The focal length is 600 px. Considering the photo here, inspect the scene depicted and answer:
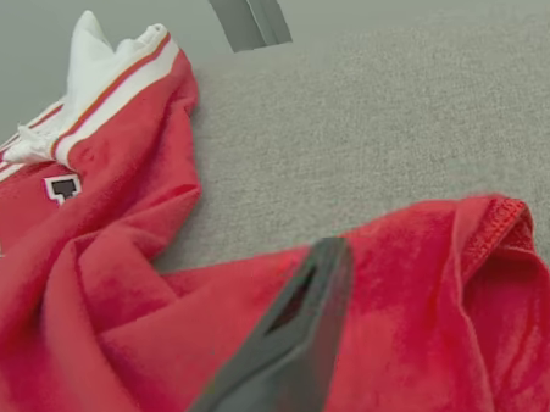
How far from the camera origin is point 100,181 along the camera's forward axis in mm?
257

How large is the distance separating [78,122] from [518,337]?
22.7 cm

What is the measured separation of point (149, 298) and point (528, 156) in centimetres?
14.1

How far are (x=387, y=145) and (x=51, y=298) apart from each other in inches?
5.27

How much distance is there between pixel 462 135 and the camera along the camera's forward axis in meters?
0.242

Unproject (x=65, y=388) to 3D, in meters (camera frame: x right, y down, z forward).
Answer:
(-0.052, 0.047, 0.175)

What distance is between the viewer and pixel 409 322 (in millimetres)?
153

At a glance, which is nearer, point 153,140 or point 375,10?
point 153,140

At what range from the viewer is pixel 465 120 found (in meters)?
0.250

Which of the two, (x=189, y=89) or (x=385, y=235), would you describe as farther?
(x=189, y=89)

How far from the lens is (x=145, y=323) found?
6.85 inches

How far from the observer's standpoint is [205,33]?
75.4 centimetres

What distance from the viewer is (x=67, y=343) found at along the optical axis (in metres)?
0.178

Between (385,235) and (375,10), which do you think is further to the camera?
(375,10)

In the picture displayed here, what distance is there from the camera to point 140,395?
16.9cm

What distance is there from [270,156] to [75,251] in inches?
3.74

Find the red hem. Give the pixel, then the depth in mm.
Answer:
(450,378), 136 mm

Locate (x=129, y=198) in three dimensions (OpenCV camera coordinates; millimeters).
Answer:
(-55, -3, 264)
